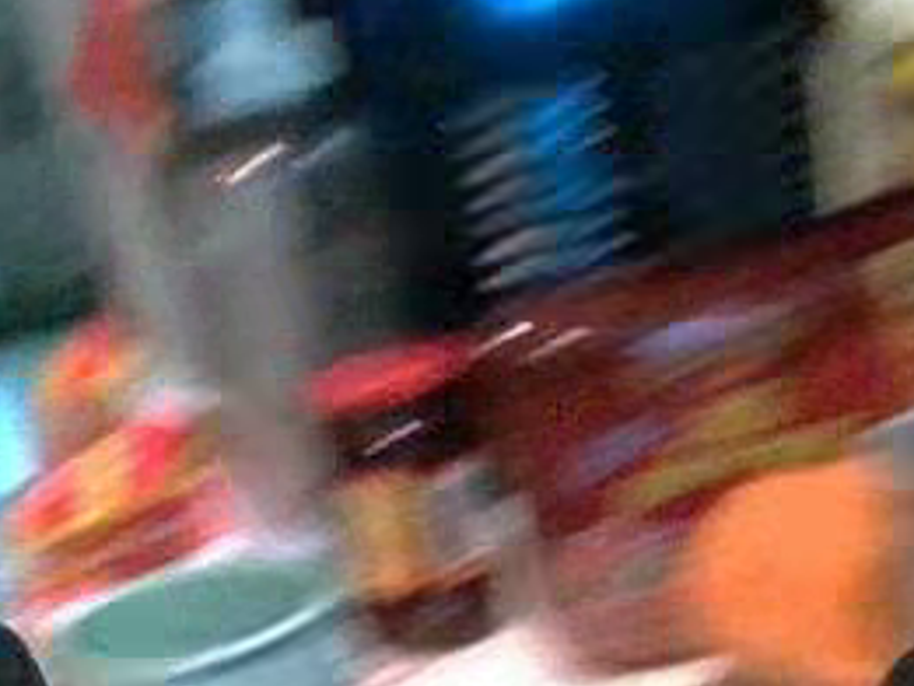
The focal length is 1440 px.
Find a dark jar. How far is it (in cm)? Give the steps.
Pixel: (390, 407)
Edges: (383, 352), (438, 648)
Apparent size = √((438 - 383)² + (648 - 352)²) = 301 px
True size ≈ 10.9 cm
Depth = focal length · true size / apparent size = 1440 · 10.9 / 301 = 52.1 cm
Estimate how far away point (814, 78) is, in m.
0.598
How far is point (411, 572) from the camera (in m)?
0.514
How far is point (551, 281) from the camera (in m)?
0.622
